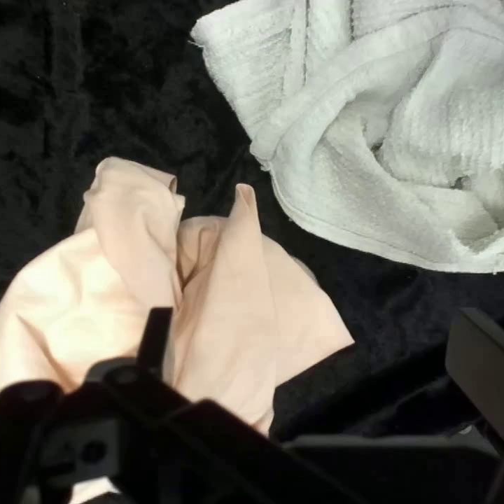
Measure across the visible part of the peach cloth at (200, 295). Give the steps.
Actual size ≈ 17.4 cm
Opposite edges: (7, 291), (329, 298)
Apparent size = √((329 − 7)² + (298 − 291)²) = 322 px
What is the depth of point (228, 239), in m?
0.27
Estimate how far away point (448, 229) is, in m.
0.25
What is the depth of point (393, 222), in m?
0.26
